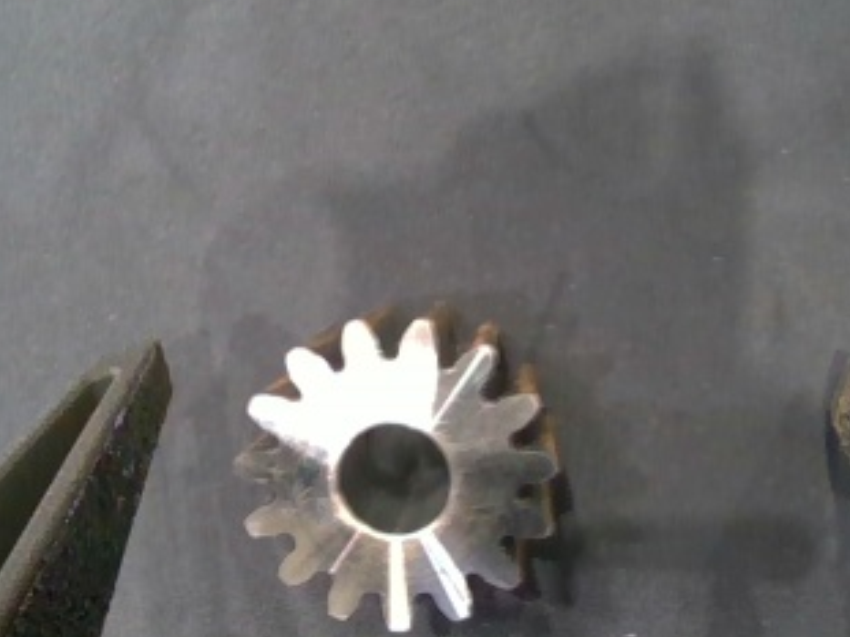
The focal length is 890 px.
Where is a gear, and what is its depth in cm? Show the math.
Location: (348, 482)
Edge pixels: (256, 480), (556, 468)
Size in pixels = √((556 − 256)² + (480 − 468)²) = 300 px
True size ≈ 4.0 cm
Depth = focal length × true size ÷ size in pixels = 890 × 4.0 ÷ 300 = 11.9 cm
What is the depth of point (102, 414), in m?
0.10
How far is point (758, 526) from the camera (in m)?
0.14
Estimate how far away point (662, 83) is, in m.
0.13
